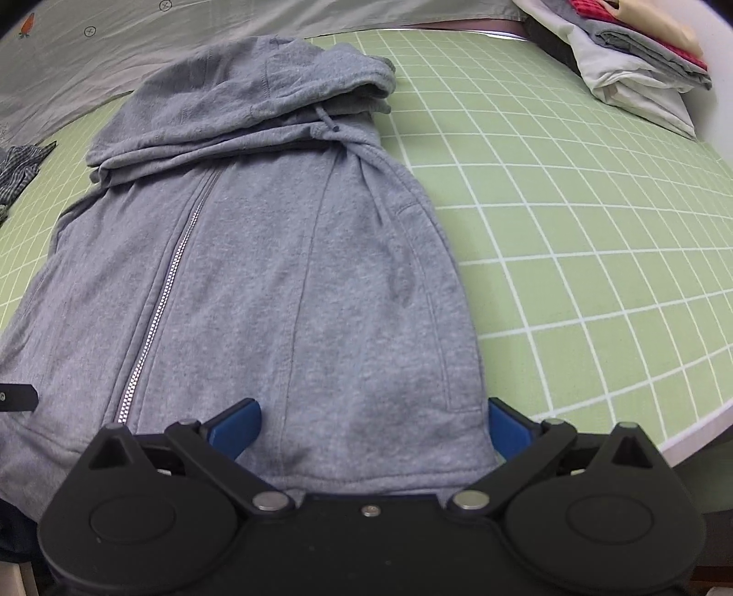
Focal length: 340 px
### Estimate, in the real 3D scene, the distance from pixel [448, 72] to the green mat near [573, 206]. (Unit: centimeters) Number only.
25.8

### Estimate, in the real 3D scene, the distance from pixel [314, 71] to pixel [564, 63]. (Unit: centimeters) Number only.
47.5

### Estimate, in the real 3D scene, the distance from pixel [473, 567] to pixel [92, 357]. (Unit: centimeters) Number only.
22.0

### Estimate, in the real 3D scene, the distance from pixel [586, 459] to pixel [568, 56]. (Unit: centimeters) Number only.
61.5

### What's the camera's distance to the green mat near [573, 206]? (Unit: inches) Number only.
8.5

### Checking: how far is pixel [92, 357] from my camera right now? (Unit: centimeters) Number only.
15.4

